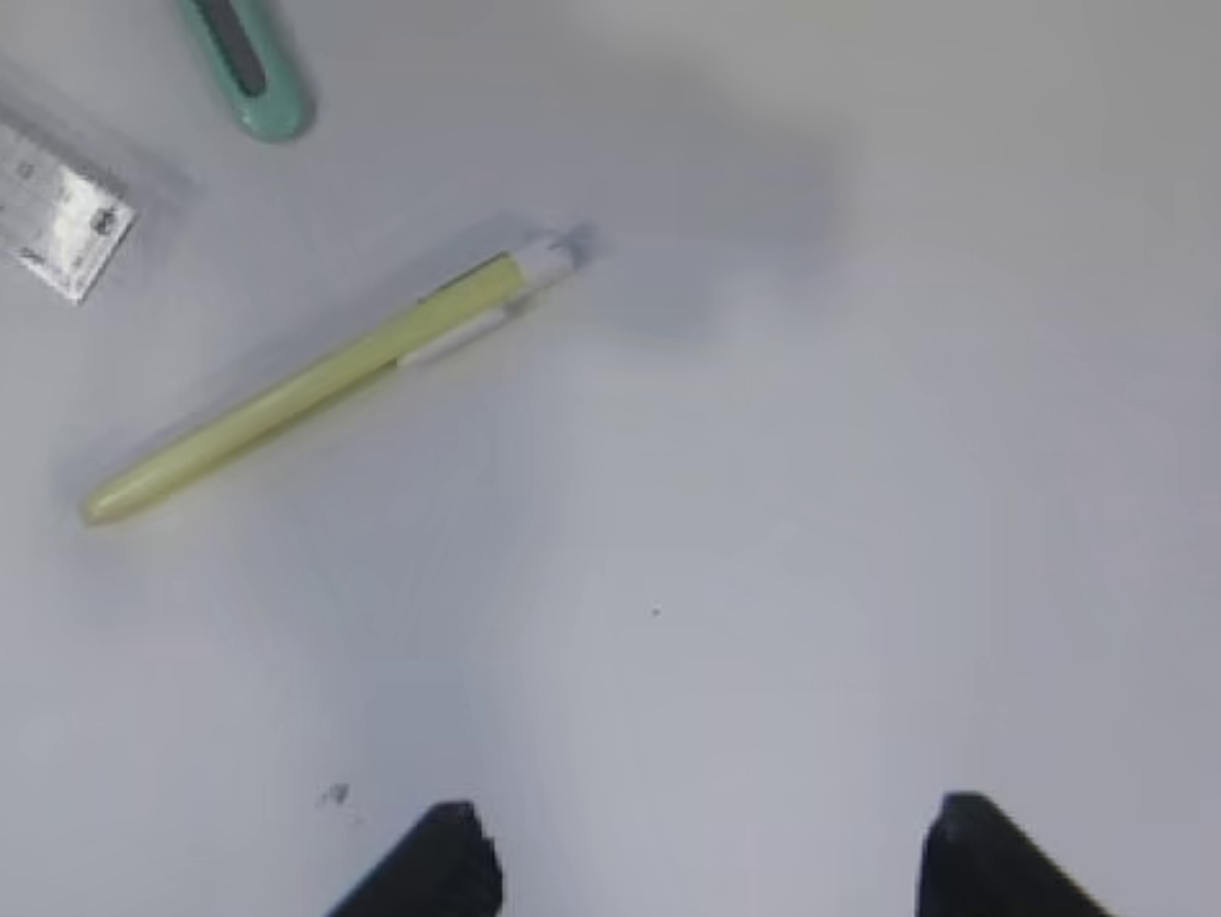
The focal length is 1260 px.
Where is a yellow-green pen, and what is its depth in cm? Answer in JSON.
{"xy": [475, 302], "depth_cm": 29.2}
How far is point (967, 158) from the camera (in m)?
0.31
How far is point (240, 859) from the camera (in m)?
0.32
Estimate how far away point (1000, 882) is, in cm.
9.8
